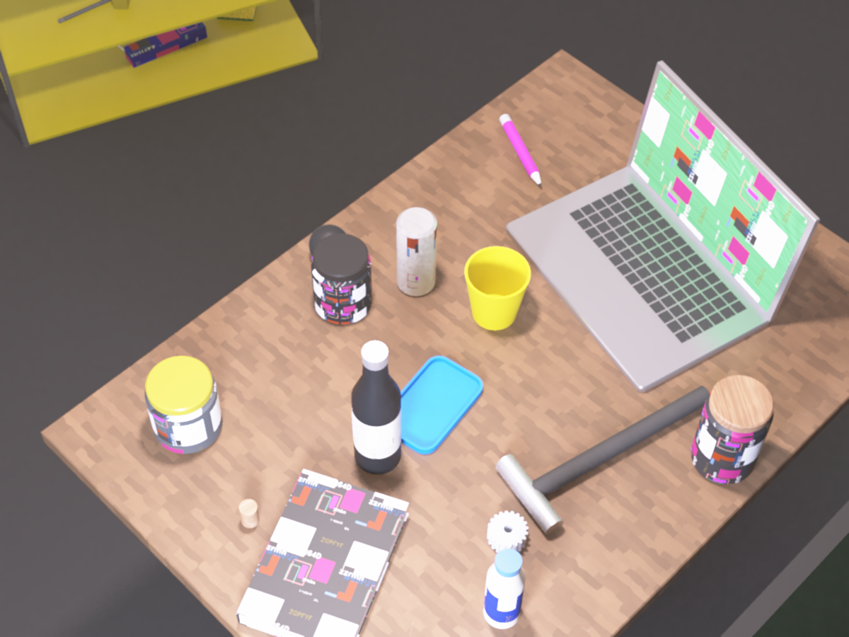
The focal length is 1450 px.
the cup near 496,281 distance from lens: 2.0 m
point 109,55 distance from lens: 3.3 m
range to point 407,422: 1.9 m
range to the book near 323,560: 1.7 m
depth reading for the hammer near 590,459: 1.8 m
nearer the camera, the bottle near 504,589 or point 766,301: the bottle near 504,589
